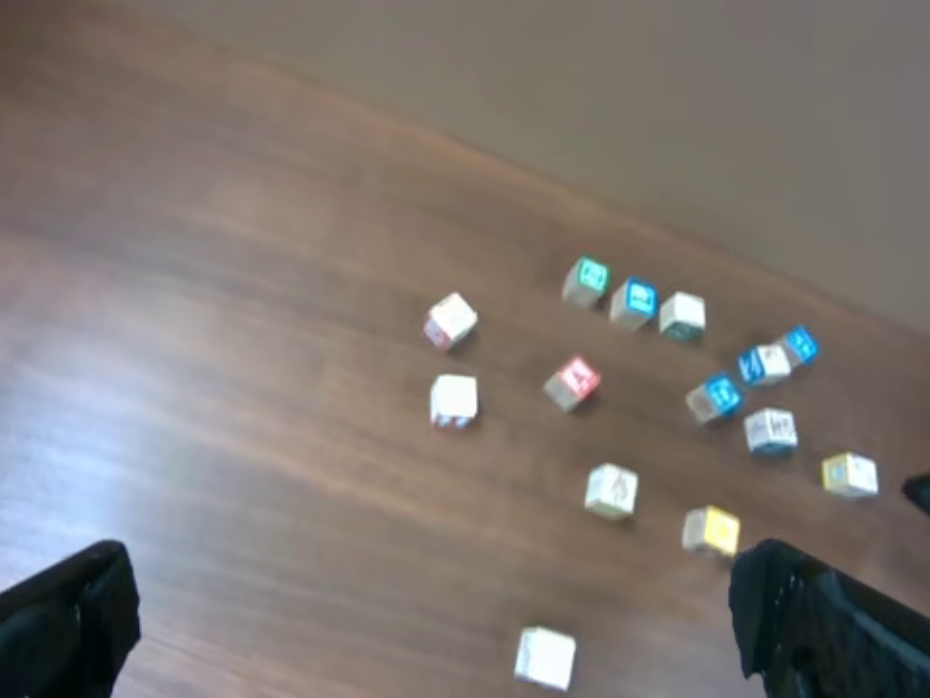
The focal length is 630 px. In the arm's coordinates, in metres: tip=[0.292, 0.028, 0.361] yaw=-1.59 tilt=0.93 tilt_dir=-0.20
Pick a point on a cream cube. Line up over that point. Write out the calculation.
Cream cube: at (549, 648)
Spot straight below the gripper: (308, 634)
Offset right in the image ≈ 0.160 m
Offset up in the image ≈ -0.007 m
Image right, in the arm's axes = (cos(yaw), sin(yaw)) = (cos(-1.59), sin(-1.59)) = (-0.019, -1.000)
Image up, in the arm's axes = (-sin(yaw), cos(yaw)) = (1.000, -0.019)
Move = offset right * image right + offset up * image up = 0.160 * (-0.019, -1.000) + (-0.007) * (1.000, -0.019) = (-0.010, -0.160) m
Goal = tip + move = (0.292, 0.028) + (-0.010, -0.160) = (0.282, -0.132) m
Length of the move = sqrt((-0.010)^2 + (-0.160)^2) = 0.160 m
Lined up before moving (within 0.02 m)? 0.160 >= 0.02, so no
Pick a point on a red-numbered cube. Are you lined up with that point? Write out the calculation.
Red-numbered cube: at (570, 386)
Spot straight below the gripper: (308, 634)
Offset right in the image ≈ 0.193 m
Offset up in the image ≈ 0.191 m
Image right, in the arm's axes = (cos(yaw), sin(yaw)) = (cos(-1.59), sin(-1.59)) = (-0.019, -1.000)
Image up, in the arm's axes = (-sin(yaw), cos(yaw)) = (1.000, -0.019)
Move = offset right * image right + offset up * image up = 0.193 * (-0.019, -1.000) + 0.191 * (1.000, -0.019) = (0.187, -0.197) m
Goal = tip + move = (0.292, 0.028) + (0.187, -0.197) = (0.479, -0.169) m
Length of the move = sqrt(0.187^2 + (-0.197)^2) = 0.272 m
Lined up (within 0.02 m)? 0.272 >= 0.02, so no
